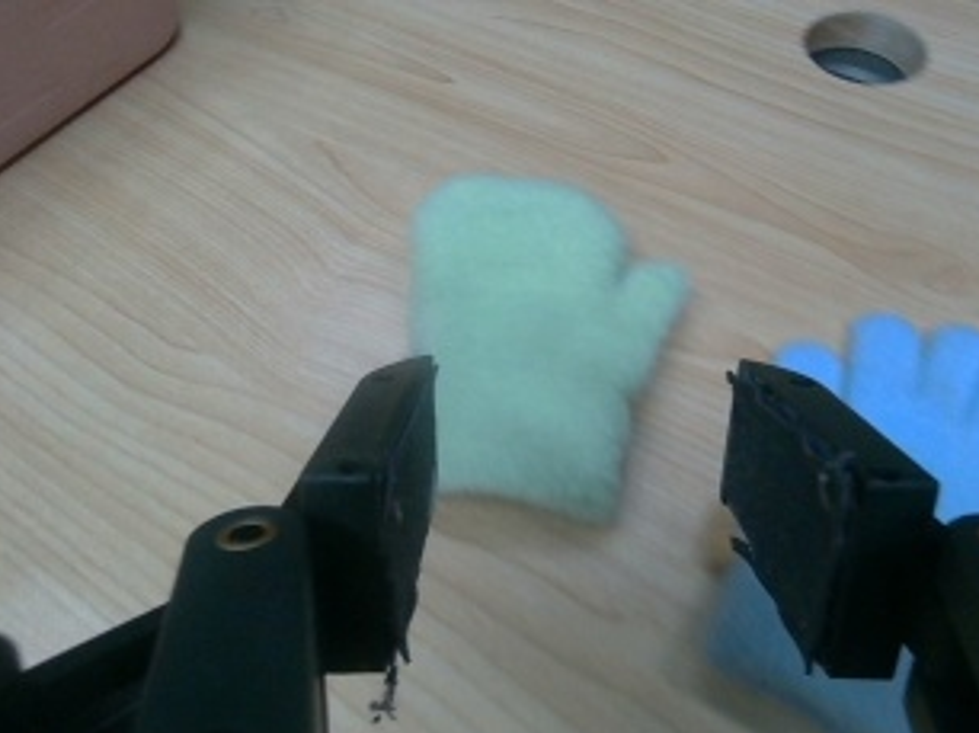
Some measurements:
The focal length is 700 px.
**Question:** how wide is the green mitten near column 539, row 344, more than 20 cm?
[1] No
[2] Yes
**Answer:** [1]

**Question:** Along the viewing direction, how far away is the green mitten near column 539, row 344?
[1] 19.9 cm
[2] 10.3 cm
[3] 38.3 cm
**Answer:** [1]

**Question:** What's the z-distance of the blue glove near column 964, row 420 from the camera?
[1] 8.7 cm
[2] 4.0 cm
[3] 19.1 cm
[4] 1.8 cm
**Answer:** [3]

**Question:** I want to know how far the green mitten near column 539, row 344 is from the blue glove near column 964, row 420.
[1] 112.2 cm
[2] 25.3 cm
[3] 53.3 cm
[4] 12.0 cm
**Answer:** [4]

